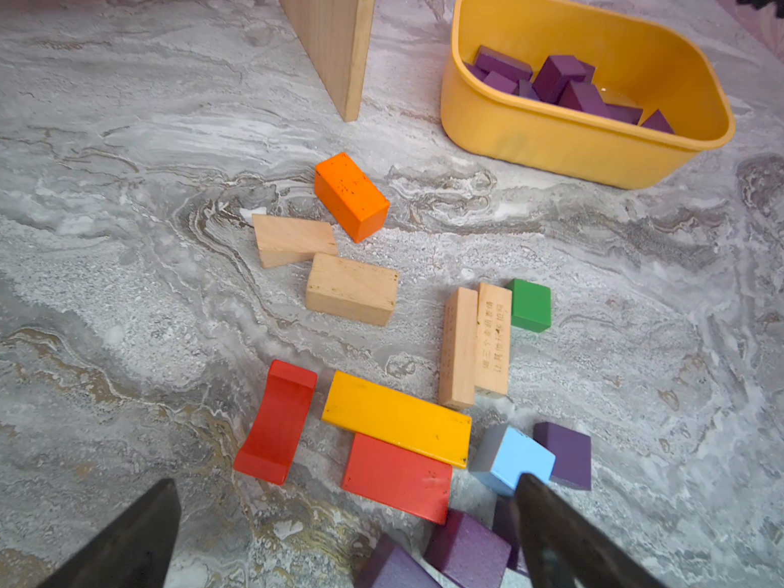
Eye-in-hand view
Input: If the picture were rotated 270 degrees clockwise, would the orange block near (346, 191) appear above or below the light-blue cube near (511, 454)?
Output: below
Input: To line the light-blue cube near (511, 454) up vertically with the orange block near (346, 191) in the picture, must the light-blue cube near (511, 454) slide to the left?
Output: yes
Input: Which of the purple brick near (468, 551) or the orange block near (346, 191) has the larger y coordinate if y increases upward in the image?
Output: the orange block
